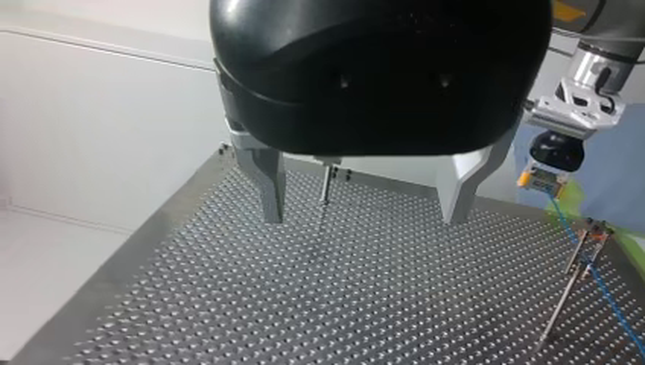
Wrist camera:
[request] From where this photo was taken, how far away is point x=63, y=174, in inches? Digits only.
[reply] 66.7
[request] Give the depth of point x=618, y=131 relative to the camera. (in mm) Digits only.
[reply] 1220
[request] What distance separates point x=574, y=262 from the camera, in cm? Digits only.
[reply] 56.2
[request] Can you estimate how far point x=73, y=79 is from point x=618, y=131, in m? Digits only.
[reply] 1.619
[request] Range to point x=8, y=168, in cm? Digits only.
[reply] 172.2
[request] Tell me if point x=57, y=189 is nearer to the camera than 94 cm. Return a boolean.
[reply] False
